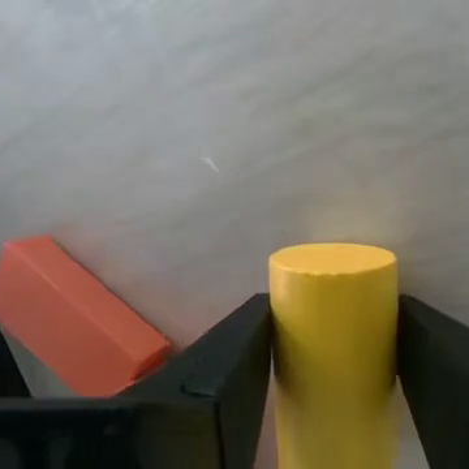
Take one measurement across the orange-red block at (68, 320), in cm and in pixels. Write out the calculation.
Real span: about 2.9 cm
Endpoints: (38, 356), (101, 283)
Span in pixels = sqrt((101 - 38)^2 + (356 - 283)^2) = 96 px
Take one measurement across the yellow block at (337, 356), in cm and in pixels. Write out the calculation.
Real span: about 2.6 cm
Endpoints: (275, 356), (394, 356)
Span in pixels = 394 - 275 = 119 px
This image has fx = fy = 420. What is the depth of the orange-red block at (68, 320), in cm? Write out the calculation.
Depth = focal length * real span / span in pixels = 420 * 2.9 / 96 = 12.7 cm
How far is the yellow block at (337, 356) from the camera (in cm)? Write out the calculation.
Depth = focal length * real span / span in pixels = 420 * 2.6 / 119 = 9.2 cm
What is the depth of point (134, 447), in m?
0.035
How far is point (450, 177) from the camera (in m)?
0.107
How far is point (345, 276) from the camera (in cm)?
8.6
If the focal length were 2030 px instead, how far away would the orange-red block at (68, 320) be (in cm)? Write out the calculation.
Depth = focal length * real span / span in pixels = 2030 * 2.9 / 96 = 61.3 cm
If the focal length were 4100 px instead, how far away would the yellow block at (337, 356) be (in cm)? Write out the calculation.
Depth = focal length * real span / span in pixels = 4100 * 2.6 / 119 = 89.6 cm
